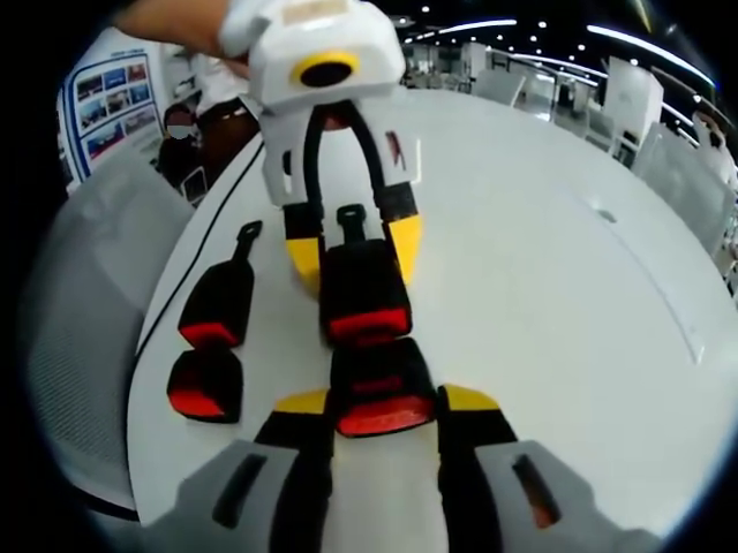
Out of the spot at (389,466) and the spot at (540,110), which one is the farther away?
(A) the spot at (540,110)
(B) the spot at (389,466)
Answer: A
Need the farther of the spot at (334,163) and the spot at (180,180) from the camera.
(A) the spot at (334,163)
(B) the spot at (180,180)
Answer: B
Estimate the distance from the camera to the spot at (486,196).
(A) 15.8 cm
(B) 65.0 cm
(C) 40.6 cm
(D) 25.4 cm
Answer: D
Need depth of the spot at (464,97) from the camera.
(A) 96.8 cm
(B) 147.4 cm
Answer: A
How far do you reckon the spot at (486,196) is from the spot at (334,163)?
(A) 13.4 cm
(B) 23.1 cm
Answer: B
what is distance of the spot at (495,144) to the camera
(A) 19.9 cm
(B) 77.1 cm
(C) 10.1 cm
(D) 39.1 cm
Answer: D
